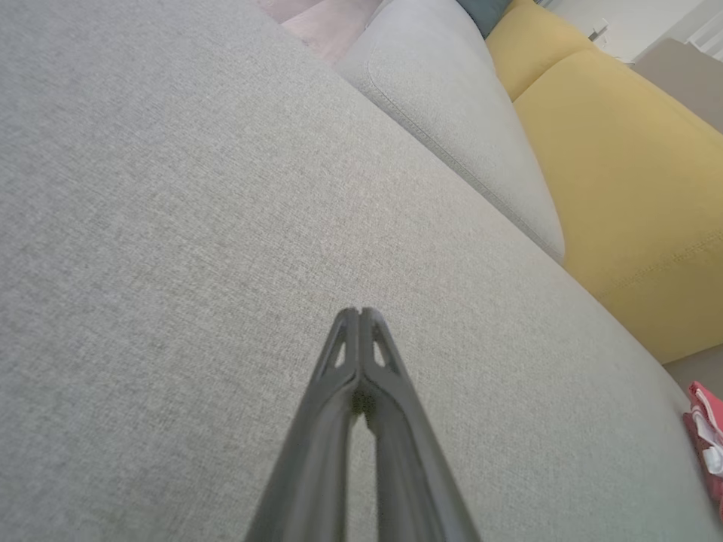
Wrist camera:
**Question:** Camera distance of point [93, 255]? No need to be exact.
**Answer:** 14 cm.

**Question:** Given point [27, 392] and point [334, 148], return the one farther from the camera.
**Answer:** Point [334, 148].

**Question:** Looking at this photo, what's the depth of point [17, 20]? No need to be exact.
**Answer:** 18 cm.

**Question:** Is point [705, 520] less than 10 cm from the camera?
**Answer:** No.

**Question:** Please compare point [290, 202] and point [174, 318] and say which is nearer to the camera.
**Answer:** Point [174, 318].

